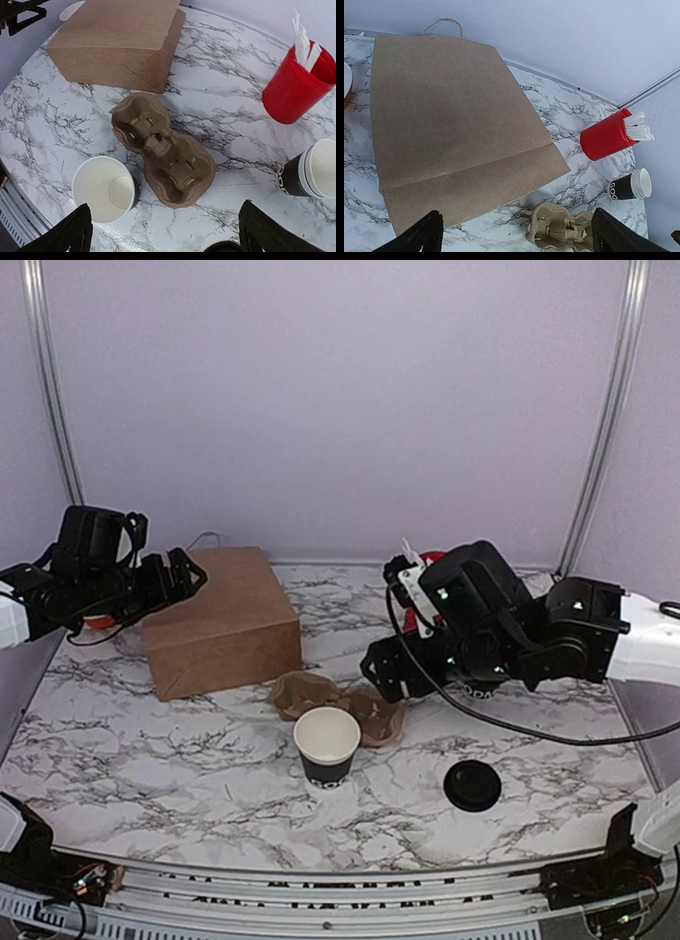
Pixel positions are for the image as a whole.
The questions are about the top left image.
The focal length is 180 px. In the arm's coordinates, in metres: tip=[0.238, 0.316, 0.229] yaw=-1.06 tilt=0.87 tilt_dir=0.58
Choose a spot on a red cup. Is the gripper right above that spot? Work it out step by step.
Red cup: pixel (296, 89)
Where the gripper would land: (174, 206)
Gap right in the image ~ 0.213 m
Gap up in the image ~ 0.159 m
Image right, in the arm's axes = (cos(yaw), sin(yaw)) = (cos(-1.06), sin(-1.06)) = (0.489, -0.872)
Image up, in the arm's axes = (-sin(yaw), cos(yaw)) = (0.872, 0.489)
Move = gap right * image right + gap up * image up = 0.213 * (0.489, -0.872) + 0.159 * (0.872, 0.489) = (0.243, -0.108) m
Goal = tip + move = (0.238, 0.316) + (0.243, -0.108) = (0.481, 0.208) m
Distance to move = sqrt(0.243**2 + (-0.108)**2) = 0.266 m
Lined up (within 0.02 m)? 0.266 >= 0.02, so no
